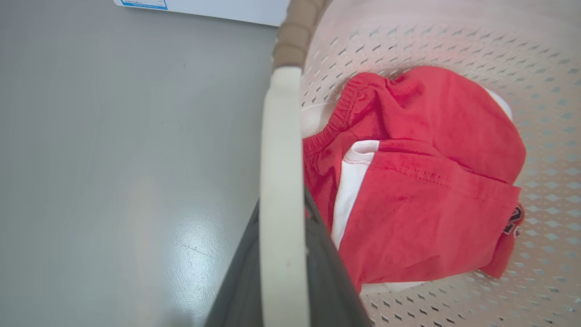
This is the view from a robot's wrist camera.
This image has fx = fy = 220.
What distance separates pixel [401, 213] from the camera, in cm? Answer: It's roughly 14.4 cm from the lens.
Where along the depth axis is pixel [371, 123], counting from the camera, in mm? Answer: 157 mm from the camera.
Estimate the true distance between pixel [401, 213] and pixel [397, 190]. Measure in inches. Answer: ~0.6 in
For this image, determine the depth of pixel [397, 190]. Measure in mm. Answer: Somewhere near 145 mm.
